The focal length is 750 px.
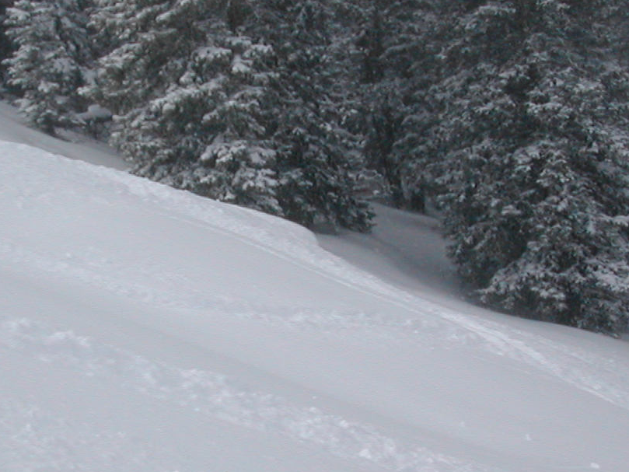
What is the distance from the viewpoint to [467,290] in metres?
20.7

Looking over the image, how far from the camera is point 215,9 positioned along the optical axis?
16.3 meters

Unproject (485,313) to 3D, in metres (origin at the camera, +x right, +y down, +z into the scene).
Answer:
(3.20, 1.49, 15.05)

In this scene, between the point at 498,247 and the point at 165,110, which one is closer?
the point at 165,110

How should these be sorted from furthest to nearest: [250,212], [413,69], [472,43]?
1. [413,69]
2. [472,43]
3. [250,212]

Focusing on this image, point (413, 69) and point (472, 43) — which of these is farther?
point (413, 69)

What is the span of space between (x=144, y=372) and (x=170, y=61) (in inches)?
451

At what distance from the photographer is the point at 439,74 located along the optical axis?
22.5m

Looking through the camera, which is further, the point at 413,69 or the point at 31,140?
the point at 413,69

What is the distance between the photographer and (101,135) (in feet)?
79.9

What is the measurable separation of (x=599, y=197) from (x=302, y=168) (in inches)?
272

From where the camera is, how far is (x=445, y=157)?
71.6 ft

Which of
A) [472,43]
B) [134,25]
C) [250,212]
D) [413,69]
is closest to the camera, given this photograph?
[250,212]

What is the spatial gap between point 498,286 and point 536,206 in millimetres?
2042

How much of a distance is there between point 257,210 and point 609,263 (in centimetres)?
779

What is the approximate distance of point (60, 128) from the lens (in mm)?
21460

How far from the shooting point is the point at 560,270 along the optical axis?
17.9 m

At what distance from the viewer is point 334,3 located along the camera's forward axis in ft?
75.6

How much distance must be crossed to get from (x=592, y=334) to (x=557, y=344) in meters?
3.41

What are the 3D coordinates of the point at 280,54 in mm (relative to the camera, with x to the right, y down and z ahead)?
(-880, -4503, 18675)

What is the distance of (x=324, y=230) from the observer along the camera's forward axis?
67.9 ft

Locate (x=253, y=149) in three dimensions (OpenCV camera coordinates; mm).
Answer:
(-1298, -1820, 15804)

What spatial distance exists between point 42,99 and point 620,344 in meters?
15.5
